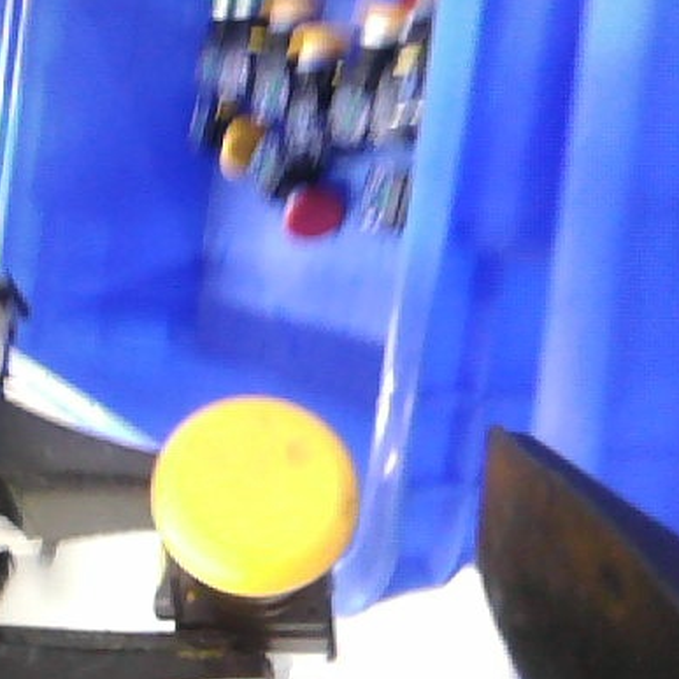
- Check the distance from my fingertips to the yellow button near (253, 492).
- 0.027 metres
